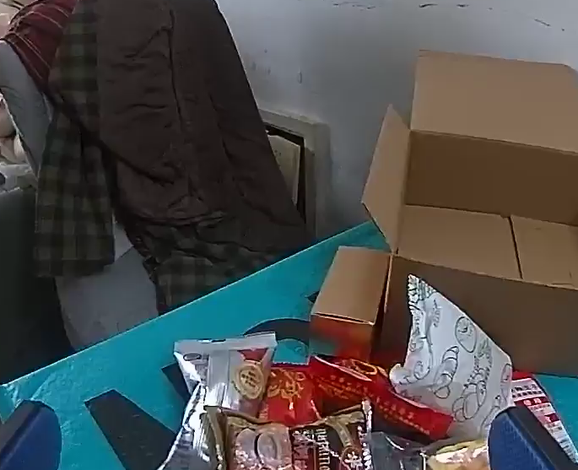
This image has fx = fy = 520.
camera to the spot at (29, 275) distance pls -> 37.2 inches
closer one? the spot at (542, 223) / the spot at (257, 321) -> the spot at (257, 321)
which is nearer, the spot at (294, 77) or the spot at (301, 289) -> the spot at (301, 289)
Out of the spot at (245, 392) and the spot at (164, 318), which one is the farther away? -> the spot at (164, 318)
how far is it the spot at (301, 289) to the spot at (257, 321) -> 2.1 inches
